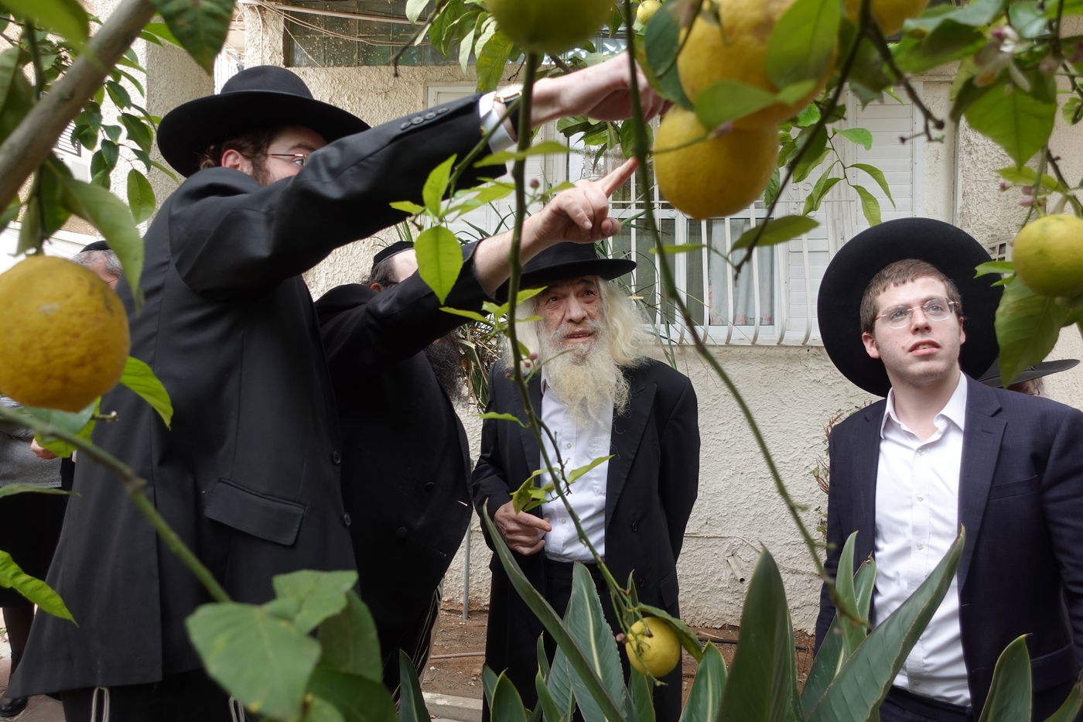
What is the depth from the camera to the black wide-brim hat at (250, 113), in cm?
124.1
